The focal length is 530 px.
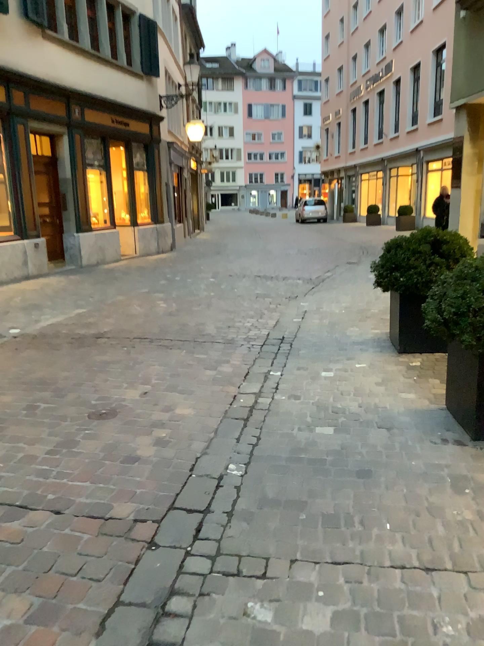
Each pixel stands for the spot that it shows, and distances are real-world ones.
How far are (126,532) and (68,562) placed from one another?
25cm

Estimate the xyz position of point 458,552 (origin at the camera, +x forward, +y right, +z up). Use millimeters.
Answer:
(1913, 780, -846)

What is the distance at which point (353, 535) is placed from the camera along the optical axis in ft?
6.72

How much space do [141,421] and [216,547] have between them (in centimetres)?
124

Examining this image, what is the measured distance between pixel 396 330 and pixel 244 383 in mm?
1508

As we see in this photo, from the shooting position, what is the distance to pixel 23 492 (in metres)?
2.36

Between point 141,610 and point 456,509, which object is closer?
point 141,610

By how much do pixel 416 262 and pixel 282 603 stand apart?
3.04 m

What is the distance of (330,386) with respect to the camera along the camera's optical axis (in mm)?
3691

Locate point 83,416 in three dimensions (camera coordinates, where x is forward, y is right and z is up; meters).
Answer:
(3.18, -0.94, -0.60)

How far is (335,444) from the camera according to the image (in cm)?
284

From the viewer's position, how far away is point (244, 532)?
6.91ft

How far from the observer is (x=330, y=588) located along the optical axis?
1784 mm

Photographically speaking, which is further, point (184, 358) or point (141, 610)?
point (184, 358)

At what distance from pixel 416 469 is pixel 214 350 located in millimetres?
2334

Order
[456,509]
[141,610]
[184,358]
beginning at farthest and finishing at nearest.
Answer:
[184,358] > [456,509] > [141,610]

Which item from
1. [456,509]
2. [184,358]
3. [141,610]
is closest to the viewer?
[141,610]

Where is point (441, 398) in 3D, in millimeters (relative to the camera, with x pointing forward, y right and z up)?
(3355, 1257, -519)

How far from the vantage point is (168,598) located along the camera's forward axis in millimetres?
1765

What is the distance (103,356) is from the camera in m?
4.39

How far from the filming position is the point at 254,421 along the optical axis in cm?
317

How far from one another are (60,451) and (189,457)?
0.66 metres
